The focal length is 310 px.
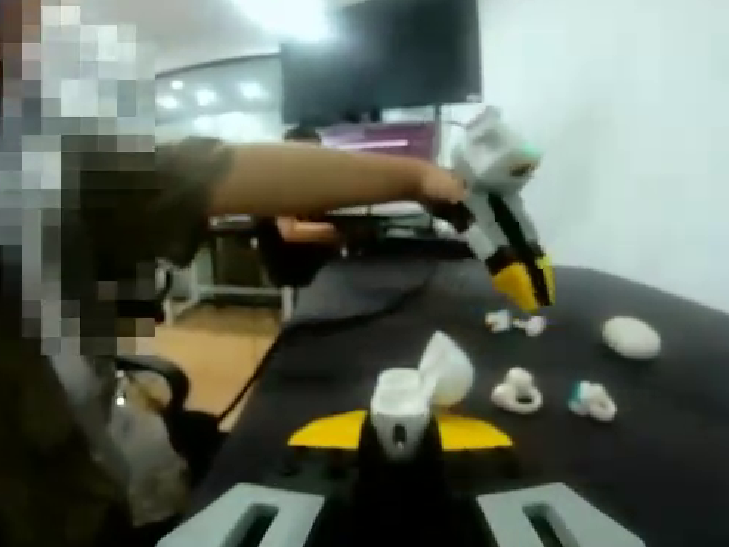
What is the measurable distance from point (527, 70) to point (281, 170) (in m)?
1.103

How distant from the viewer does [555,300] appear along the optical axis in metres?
0.366

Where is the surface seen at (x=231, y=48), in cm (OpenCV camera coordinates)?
(-124.3, -195.8, 206.1)

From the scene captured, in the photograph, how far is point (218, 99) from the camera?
2.264 meters

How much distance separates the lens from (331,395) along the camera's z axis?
171 millimetres

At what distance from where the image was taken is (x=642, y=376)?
155 mm

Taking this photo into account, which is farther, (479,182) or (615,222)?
(615,222)

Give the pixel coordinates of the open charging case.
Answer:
(447,370)

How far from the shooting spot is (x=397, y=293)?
1.323ft

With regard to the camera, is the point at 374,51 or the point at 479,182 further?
the point at 374,51

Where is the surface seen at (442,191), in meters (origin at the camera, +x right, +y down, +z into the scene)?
(0.080, -0.086, 0.312)

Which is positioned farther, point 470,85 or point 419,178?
point 470,85

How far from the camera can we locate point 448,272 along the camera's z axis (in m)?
0.547

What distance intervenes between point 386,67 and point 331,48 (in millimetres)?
211

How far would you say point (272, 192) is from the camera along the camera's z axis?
308 millimetres

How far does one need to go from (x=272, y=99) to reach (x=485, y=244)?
2.654 m

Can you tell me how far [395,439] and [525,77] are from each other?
1269 mm

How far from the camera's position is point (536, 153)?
9.92 inches
